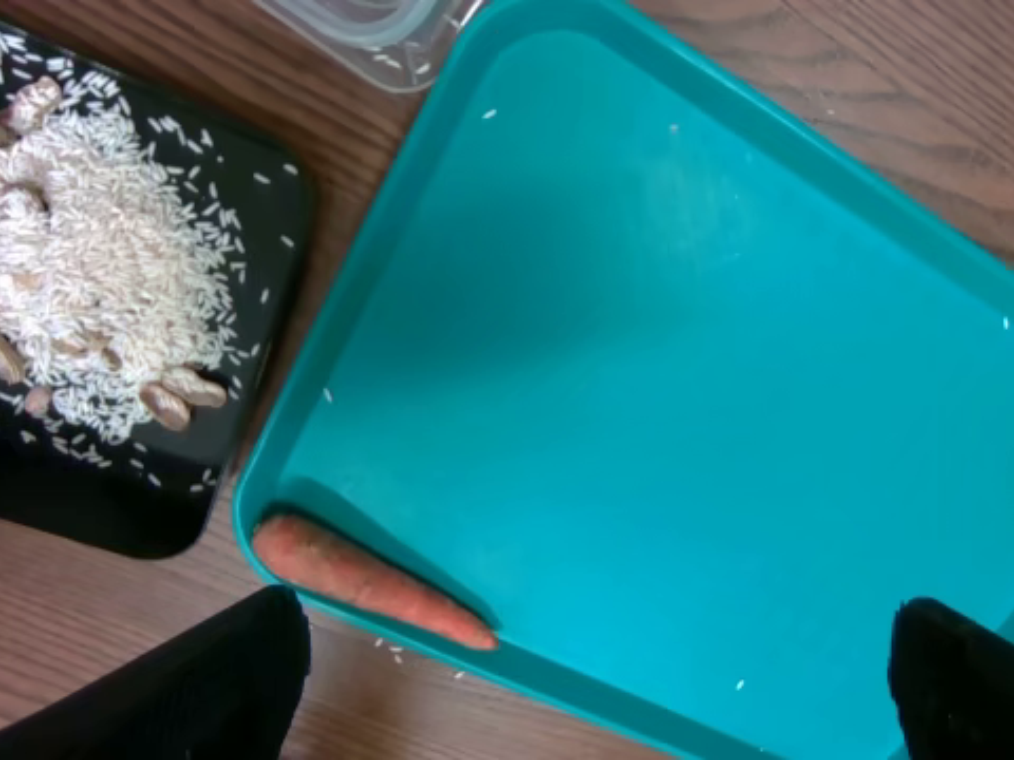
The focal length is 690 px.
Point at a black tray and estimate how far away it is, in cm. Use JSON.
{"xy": [1, 473], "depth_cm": 30.1}
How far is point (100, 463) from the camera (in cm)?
31.0
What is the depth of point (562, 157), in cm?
28.9
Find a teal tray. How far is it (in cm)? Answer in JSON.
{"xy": [715, 421], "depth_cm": 33.2}
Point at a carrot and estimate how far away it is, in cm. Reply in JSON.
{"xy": [315, 560], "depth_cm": 30.8}
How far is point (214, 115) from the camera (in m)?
0.27
